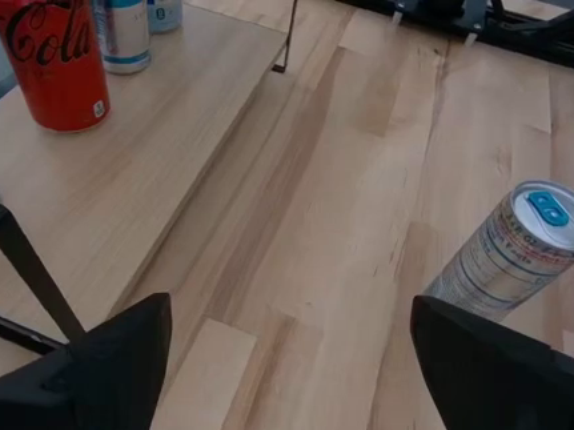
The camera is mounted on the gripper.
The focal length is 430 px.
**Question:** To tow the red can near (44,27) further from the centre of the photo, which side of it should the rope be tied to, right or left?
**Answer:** left

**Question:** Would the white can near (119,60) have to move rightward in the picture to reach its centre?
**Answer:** yes

